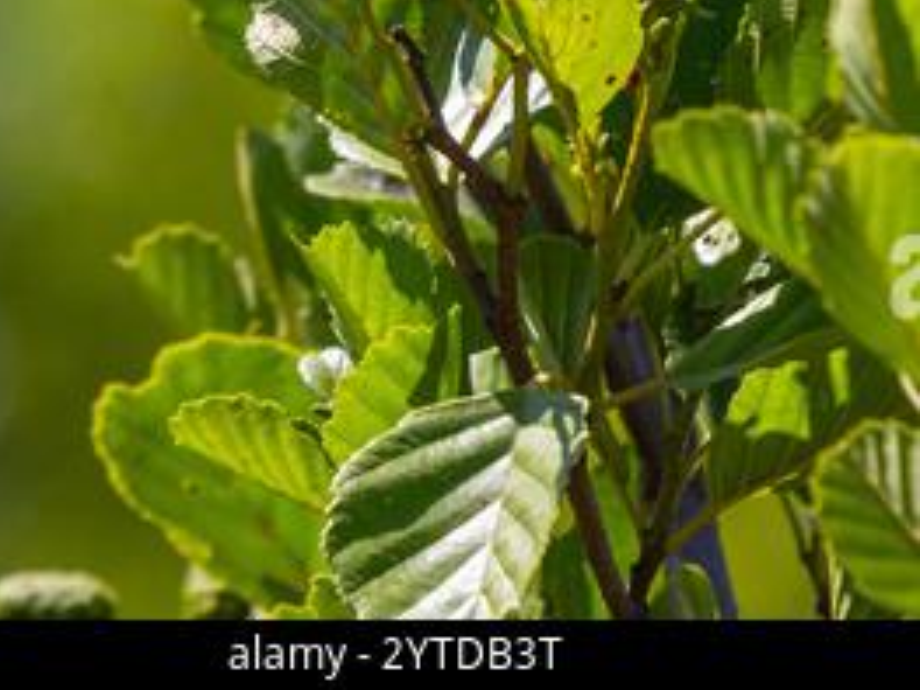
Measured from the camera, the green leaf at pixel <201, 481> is 59.8 cm away.
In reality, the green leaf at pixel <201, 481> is 3.5 cm wide.
